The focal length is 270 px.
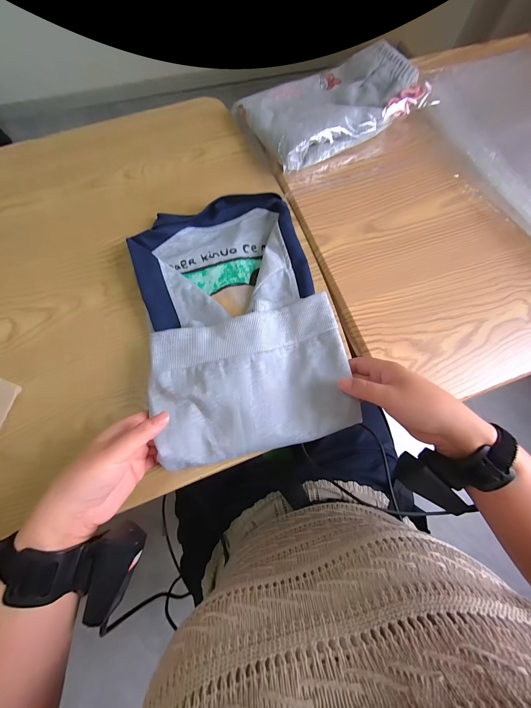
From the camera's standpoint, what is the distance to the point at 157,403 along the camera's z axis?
29.4 centimetres

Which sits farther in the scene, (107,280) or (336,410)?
(107,280)

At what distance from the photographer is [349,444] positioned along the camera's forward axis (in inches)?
20.36

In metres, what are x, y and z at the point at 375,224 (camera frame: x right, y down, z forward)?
(0.167, -0.196, 0.411)

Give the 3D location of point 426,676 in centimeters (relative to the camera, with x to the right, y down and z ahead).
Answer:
(8.1, 16.2, 13.6)

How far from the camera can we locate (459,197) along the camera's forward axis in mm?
419

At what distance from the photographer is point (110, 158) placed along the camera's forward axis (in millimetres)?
444

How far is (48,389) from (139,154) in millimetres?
396

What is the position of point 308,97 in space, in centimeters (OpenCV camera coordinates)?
(7.1, -42.9, 45.2)

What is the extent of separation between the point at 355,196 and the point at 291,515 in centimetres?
47.5

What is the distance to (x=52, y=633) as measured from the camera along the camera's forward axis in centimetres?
20.9

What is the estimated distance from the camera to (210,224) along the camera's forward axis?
1.299 feet

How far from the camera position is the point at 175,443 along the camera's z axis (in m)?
0.286

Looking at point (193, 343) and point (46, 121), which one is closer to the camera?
point (193, 343)

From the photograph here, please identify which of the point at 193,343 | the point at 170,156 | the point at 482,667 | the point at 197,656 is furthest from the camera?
the point at 170,156

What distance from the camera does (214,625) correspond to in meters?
0.184

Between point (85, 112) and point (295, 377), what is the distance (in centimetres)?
217.6

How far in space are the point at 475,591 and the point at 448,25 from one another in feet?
6.051

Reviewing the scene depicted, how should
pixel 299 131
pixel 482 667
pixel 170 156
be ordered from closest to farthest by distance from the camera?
pixel 482 667
pixel 299 131
pixel 170 156

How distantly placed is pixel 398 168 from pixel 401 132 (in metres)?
0.078

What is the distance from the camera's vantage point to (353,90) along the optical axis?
0.440 m

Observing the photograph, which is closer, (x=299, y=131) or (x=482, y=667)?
(x=482, y=667)

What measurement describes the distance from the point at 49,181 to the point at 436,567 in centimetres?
65.5
